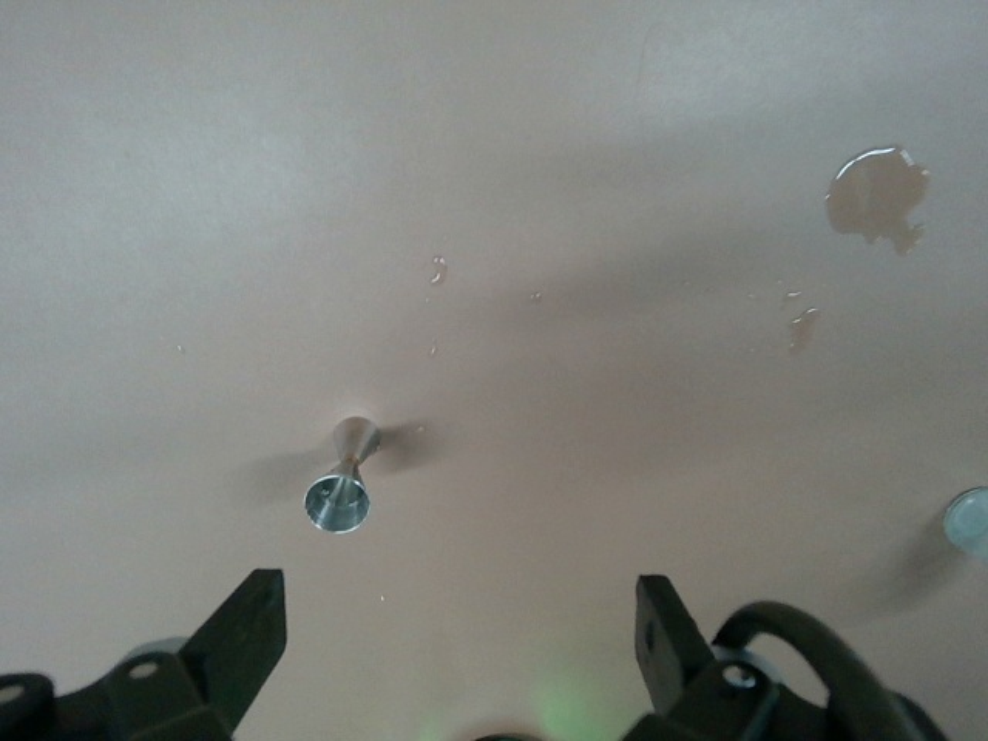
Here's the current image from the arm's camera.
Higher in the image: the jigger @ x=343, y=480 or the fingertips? The jigger @ x=343, y=480.
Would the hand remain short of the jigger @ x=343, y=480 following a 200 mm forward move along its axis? Yes.
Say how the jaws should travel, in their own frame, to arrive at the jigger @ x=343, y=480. Left by 0.108 m / down by 0.042 m / forward by 0.289 m.
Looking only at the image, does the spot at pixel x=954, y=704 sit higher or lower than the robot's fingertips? Lower.
